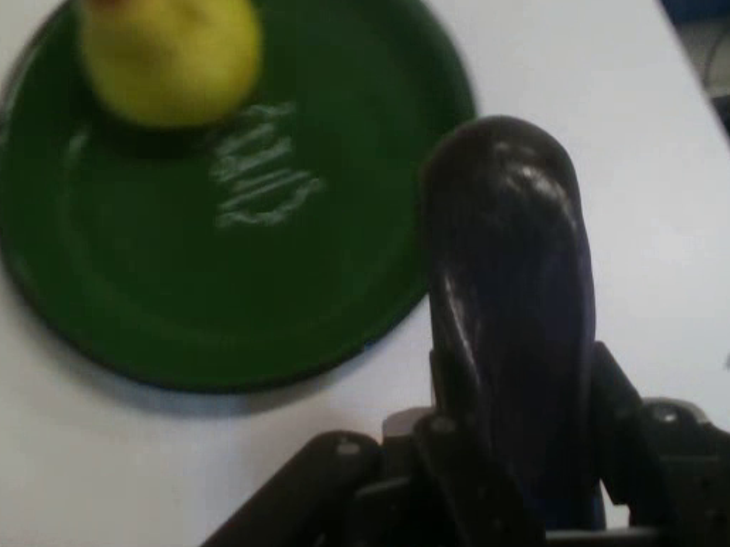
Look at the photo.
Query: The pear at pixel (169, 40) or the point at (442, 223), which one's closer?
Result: the point at (442, 223)
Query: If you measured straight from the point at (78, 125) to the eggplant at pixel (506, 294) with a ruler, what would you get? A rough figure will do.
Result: 30 centimetres
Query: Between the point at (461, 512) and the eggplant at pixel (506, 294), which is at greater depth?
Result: the eggplant at pixel (506, 294)
